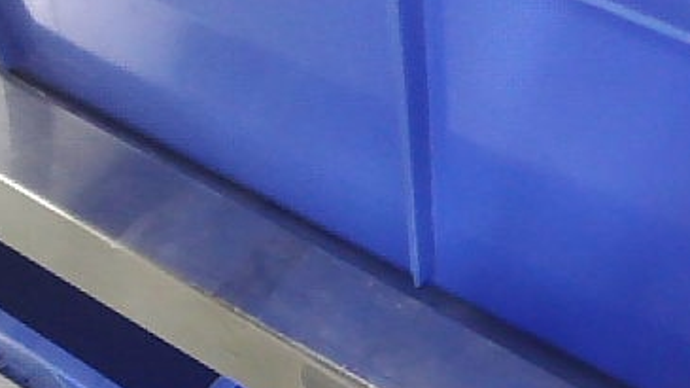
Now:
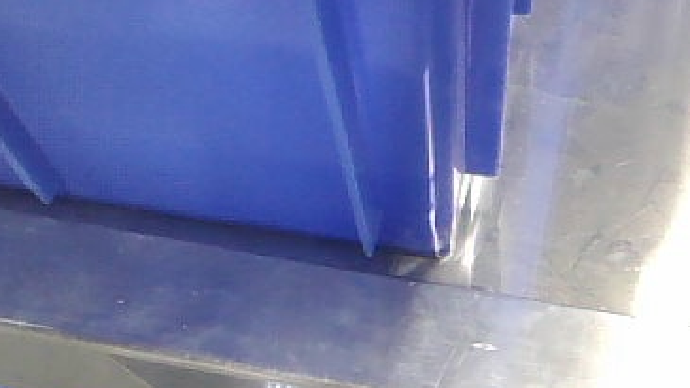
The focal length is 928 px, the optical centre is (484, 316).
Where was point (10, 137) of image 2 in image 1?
[424, 229]
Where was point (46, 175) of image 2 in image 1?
[428, 263]
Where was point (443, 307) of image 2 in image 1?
out of view
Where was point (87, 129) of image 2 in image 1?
[492, 244]
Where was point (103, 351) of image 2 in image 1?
out of view
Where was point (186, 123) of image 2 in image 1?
[587, 269]
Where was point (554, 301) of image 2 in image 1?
out of view
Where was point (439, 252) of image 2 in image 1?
out of view
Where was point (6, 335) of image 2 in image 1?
out of view
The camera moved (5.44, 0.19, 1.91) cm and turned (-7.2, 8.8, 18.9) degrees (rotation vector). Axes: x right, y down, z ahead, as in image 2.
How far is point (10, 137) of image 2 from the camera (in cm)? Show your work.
Match in image 1: (424, 229)
Lens distortion: small
Without the rotation = (424, 229) rotated by (7.2, -8.8, -18.9) degrees = (232, 157)
Parallax in x = 232 - 10 = 222 px
Pixels from centre = 232 - 484 = -252 px
Depth = (focal length · move right - pixels from centre · move ahead) / parallax = (928 · 5.44 - (-252) · 1.91) / 222 = (5048.32 - (-481.32)) / 222 = 5529.64 / 222 = 24.9 cm
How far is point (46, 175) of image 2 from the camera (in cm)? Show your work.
Match in image 1: (428, 263)
Lens distortion: small
Without the rotation = (428, 263) rotated by (7.2, -8.8, -18.9) degrees = (249, 190)
Parallax in x = 249 - 46 = 203 px
Pixels from centre = 249 - 484 = -235 px
Depth = (focal length · move right - pixels from centre · move ahead) / parallax = (928 · 5.44 - (-235) · 1.91) / 203 = (5048.32 - (-448.85)) / 203 = 5497.17 / 203 = 27.1 cm
